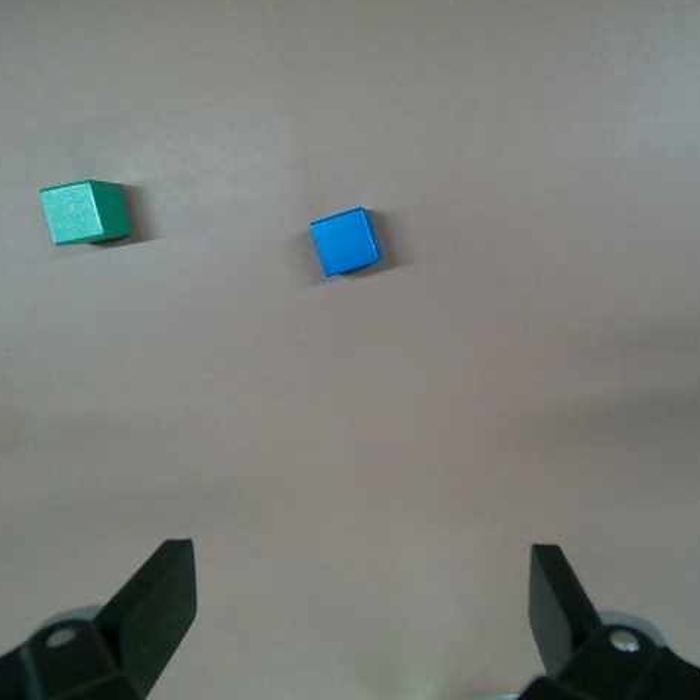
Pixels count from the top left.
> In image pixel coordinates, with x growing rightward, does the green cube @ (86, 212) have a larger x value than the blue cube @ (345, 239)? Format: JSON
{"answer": "no"}
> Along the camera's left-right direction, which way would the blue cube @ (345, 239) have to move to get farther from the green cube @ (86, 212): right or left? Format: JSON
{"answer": "right"}
